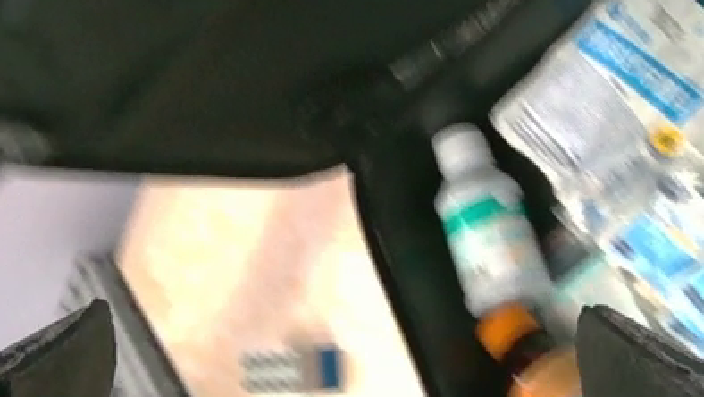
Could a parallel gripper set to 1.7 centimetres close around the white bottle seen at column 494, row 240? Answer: No
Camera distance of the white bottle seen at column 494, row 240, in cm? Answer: 38.5 centimetres
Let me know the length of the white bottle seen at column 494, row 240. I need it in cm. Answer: 9.5 centimetres
